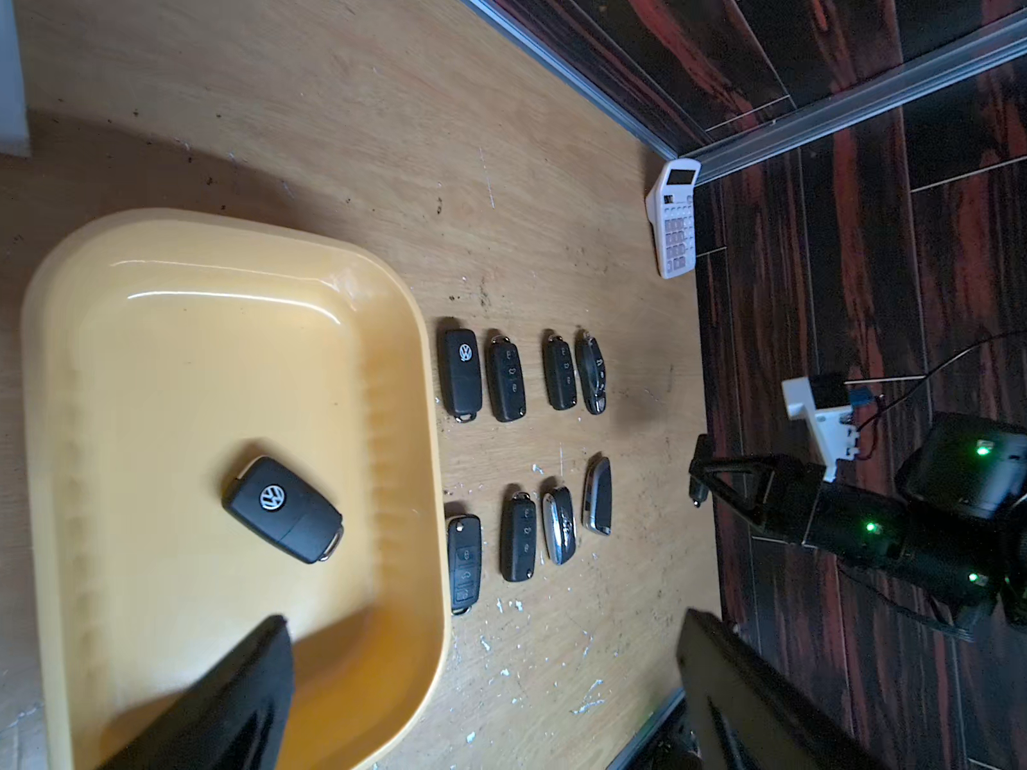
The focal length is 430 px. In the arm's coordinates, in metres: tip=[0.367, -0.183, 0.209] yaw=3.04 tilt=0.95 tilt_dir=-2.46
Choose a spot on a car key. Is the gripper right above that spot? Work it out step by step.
Car key: pixel (270, 501)
Going straight down, the gripper lands at: (226, 531)
Gap right in the picture ≈ 0.017 m
Gap up in the picture ≈ 0.015 m
Picture right, in the arm's axes = (cos(yaw), sin(yaw)) = (cos(3.04), sin(3.04)) = (-0.995, 0.101)
Picture up, in the arm's axes = (-sin(yaw), cos(yaw)) = (-0.101, -0.995)
Move = gap right × picture right + gap up × picture up = 0.017 × (-0.995, 0.101) + 0.015 × (-0.101, -0.995) = (-0.018, -0.013) m
Target = tip + move = (0.367, -0.183) + (-0.018, -0.013) = (0.349, -0.196) m
Distance to move = √((-0.018)² + (-0.013)²) = 0.022 m
Lined up (within 0.02 m)? 0.022 ≥ 0.02, so no
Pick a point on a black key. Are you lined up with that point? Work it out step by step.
Black key: pixel (557, 354)
Going straight down, the gripper lands at: (226, 531)
Gap right in the picture ≈ 0.282 m
Gap up in the picture ≈ 0.131 m
Picture right, in the arm's axes = (cos(yaw), sin(yaw)) = (cos(3.04), sin(3.04)) = (-0.995, 0.101)
Picture up, in the arm's axes = (-sin(yaw), cos(yaw)) = (-0.101, -0.995)
Move = gap right × picture right + gap up × picture up = 0.282 × (-0.995, 0.101) + 0.131 × (-0.101, -0.995) = (-0.294, -0.102) m
Target = tip + move = (0.367, -0.183) + (-0.294, -0.102) = (0.073, -0.285) m
Distance to move = √((-0.294)² + (-0.102)²) = 0.311 m
Lined up (within 0.02 m)? 0.311 ≥ 0.02, so no
